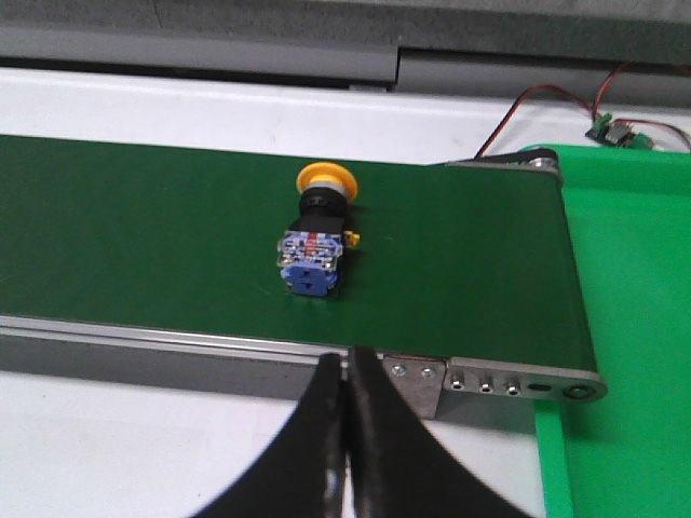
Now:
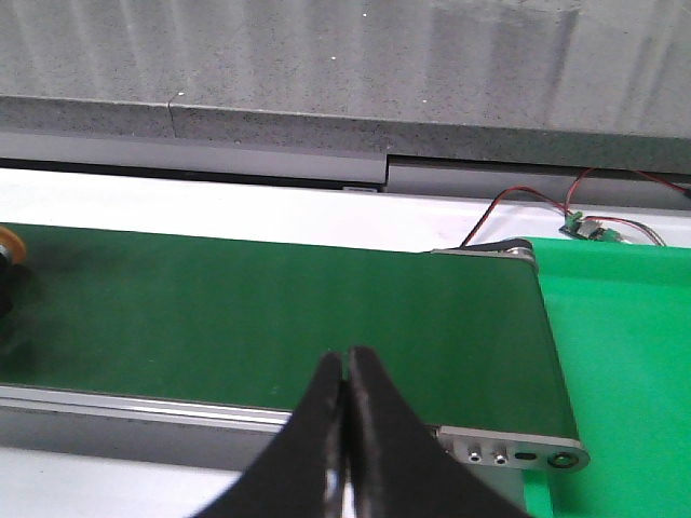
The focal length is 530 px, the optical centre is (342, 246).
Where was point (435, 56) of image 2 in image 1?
out of view
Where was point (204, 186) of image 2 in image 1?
[195, 85]
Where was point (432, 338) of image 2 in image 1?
[443, 261]
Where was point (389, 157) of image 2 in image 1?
[400, 49]
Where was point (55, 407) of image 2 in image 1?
[42, 335]
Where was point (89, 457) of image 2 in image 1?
[85, 379]
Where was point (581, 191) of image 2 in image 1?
[613, 89]
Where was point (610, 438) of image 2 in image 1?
[627, 362]
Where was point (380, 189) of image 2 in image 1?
[390, 88]
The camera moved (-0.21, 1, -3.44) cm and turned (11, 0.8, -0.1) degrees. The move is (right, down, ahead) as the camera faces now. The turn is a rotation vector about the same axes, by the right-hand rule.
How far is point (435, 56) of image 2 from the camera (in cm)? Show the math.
In image 1: out of view, so can't triangulate
Estimated depth ≈ 66.1 cm
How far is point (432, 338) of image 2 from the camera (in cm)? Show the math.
In image 1: (443, 261)
Lens distortion: small
Without the rotation = (443, 261) rotated by (-11, -0.8, 0.1) degrees = (438, 365)
Parallax in y = 365 − 338 = 27 px
Pixels from centre = 365 − 246 = 119 px
Depth = (focal length × move down − pixels from centre × move ahead) / parallax = (530 × 1 − 119 × (-3.44)) / 27 = (530 − (-409.36)) / 27 = 939.36 / 27 = 34.8 cm
